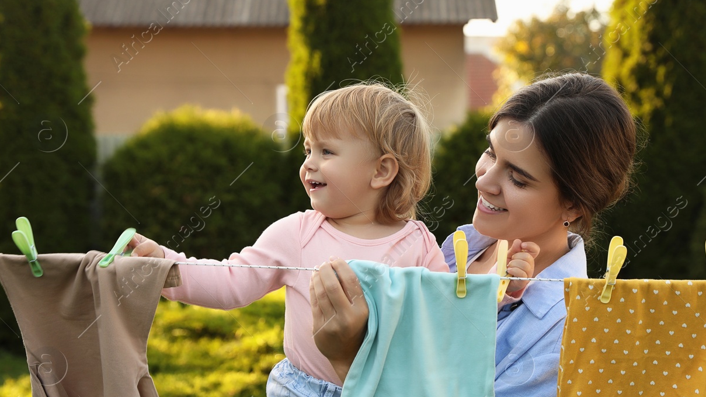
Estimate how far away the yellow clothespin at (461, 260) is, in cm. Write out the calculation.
Edges: (459, 230), (463, 297)
Real span ≈ 14.9 cm
Span in pixels = √((463 - 459)² + (297 - 230)²) = 67 px
Focal length ≈ 800 px
Distance = focal length · real span / span in pixels = 800 · 14.9 / 67 = 177.9 cm
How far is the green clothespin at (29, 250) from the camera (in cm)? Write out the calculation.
Edges: (20, 216), (35, 277)
Real span ≈ 14.8 cm
Span in pixels = √((35 - 20)² + (277 - 216)²) = 63 px
Distance = focal length · real span / span in pixels = 800 · 14.8 / 63 = 187.9 cm
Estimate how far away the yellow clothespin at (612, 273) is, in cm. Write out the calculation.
Edges: (619, 236), (606, 303)
Real span ≈ 15.1 cm
Span in pixels = √((619 - 606)² + (303 - 236)²) = 68 px
Distance = focal length · real span / span in pixels = 800 · 15.1 / 68 = 177.6 cm
